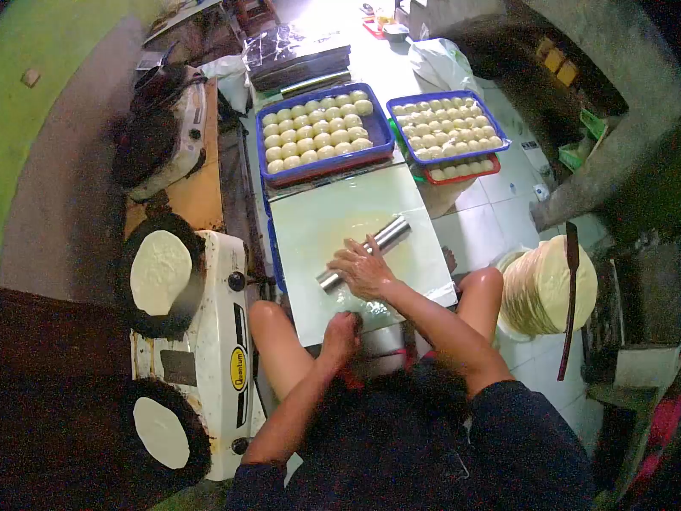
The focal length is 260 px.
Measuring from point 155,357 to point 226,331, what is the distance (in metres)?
0.249

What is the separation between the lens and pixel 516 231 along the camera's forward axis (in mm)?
1050

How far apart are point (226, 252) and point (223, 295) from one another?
0.109 meters

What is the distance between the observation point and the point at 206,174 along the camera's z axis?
778 millimetres

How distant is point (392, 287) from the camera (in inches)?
19.67

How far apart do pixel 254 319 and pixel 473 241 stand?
0.974m

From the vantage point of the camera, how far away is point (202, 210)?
2.455 ft

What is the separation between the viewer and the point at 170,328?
55.0cm

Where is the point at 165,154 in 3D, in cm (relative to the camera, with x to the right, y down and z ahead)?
(-57.2, -33.8, 67.8)

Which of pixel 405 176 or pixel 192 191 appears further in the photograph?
pixel 192 191

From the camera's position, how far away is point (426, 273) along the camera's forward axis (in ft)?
2.014

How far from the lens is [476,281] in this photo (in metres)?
0.601

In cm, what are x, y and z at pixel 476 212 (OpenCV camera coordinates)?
(64.0, -20.0, 110.1)

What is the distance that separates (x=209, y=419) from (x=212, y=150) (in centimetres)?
86.5

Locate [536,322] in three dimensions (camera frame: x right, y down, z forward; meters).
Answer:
(0.494, 0.165, 0.504)

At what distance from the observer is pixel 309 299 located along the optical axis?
62.6 cm

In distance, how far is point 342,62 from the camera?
0.715 metres

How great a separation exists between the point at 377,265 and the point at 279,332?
27.5 centimetres

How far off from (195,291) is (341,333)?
1.205 feet
